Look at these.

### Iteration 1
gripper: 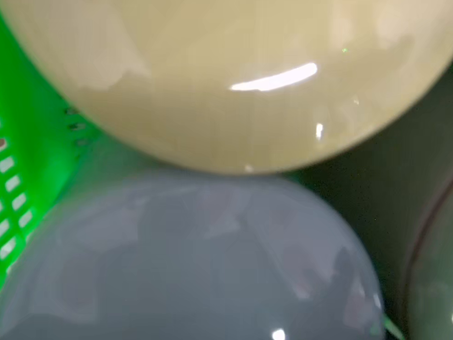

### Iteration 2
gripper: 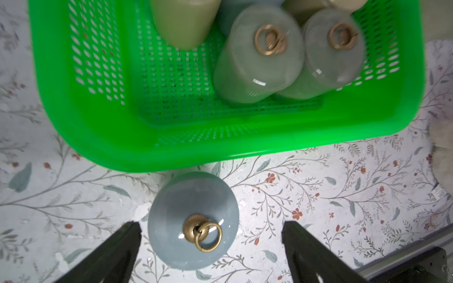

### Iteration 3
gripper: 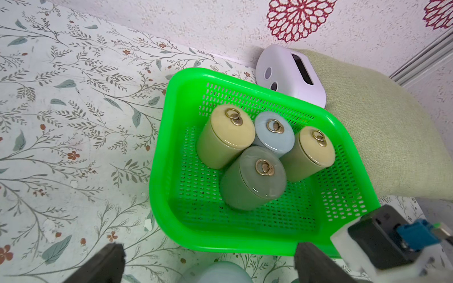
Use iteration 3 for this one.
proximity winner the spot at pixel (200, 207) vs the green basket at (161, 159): the green basket at (161, 159)
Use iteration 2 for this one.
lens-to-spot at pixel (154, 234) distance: 5in
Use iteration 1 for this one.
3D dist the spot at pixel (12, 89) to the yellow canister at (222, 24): 4in
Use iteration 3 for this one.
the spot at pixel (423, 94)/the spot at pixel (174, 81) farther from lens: the spot at pixel (423, 94)
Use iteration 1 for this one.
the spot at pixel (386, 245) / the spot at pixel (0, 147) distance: 5in
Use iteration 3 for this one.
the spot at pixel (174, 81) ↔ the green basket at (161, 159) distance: 5in
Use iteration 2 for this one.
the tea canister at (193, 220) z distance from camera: 5in
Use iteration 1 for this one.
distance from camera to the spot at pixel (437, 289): 3in
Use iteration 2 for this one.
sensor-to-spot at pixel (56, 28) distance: 4in
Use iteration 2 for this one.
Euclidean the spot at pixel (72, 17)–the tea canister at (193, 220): 7in
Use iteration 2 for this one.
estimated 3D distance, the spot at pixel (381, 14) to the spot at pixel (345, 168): 8in
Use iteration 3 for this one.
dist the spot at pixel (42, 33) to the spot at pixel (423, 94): 41in
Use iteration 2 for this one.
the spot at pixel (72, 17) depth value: 5in
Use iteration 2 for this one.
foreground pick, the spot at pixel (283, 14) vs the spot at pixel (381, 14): the spot at pixel (283, 14)
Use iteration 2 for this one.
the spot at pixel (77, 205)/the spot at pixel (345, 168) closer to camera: the spot at pixel (77, 205)
